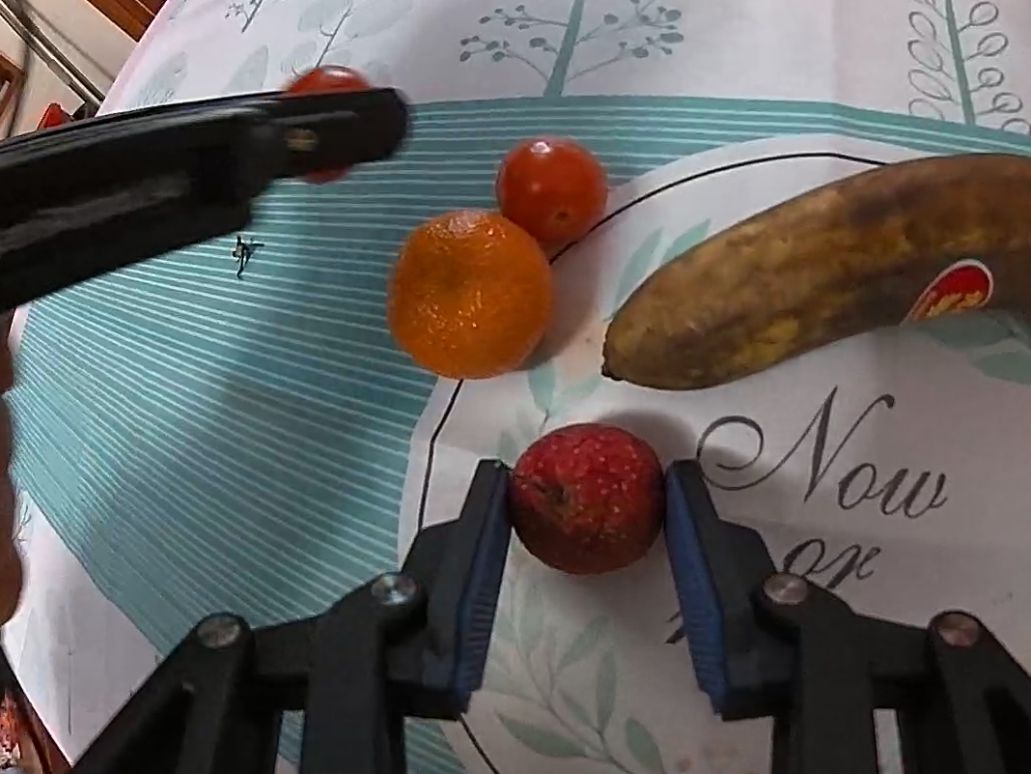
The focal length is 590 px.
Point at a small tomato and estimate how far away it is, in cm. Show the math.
Position in the image: (550, 187)
Opposite edges: (510, 150), (594, 225)
Span in the image = sqrt((594 - 510)^2 + (225 - 150)^2) = 113 px
Actual span ≈ 2.9 cm
Depth = focal length * actual span / span in the image = 590 * 2.9 / 113 = 15.1 cm
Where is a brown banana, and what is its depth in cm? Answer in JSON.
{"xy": [894, 268], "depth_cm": 10.1}
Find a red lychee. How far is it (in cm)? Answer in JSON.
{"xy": [585, 497], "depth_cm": 11.1}
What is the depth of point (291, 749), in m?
0.129
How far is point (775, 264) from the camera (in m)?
0.108
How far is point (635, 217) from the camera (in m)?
0.155
